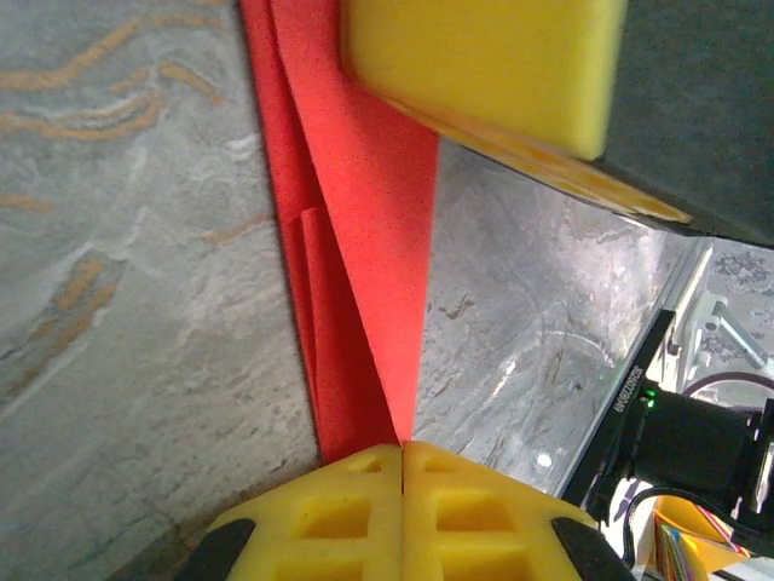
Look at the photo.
1. In the wrist view, how should the gripper be shifted to sit in line with the red paper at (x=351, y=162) (cm)?
left: 0.8 / up: 5.7
